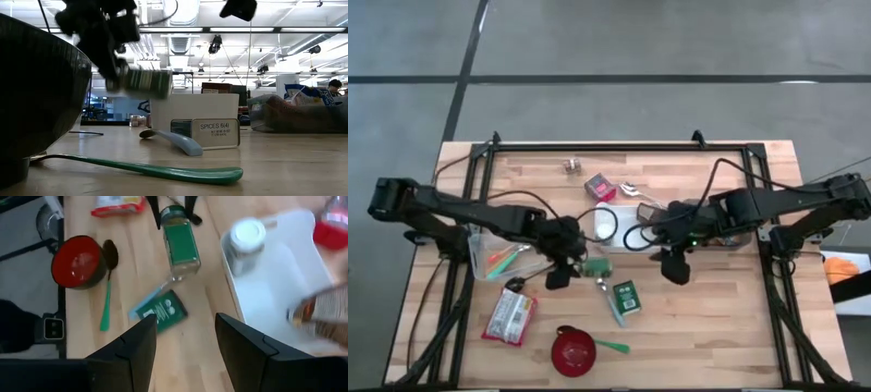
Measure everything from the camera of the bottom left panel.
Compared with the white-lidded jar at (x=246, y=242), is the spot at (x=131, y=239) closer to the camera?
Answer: No
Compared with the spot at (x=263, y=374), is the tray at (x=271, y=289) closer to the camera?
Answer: No
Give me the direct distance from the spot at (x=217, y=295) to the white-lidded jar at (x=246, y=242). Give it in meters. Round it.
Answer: Approximately 0.13 meters
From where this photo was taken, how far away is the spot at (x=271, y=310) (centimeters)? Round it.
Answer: Approximately 31 centimeters
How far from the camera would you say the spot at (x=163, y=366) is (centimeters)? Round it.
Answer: Approximately 33 centimeters
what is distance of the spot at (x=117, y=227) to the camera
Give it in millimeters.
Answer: Approximately 434 millimeters
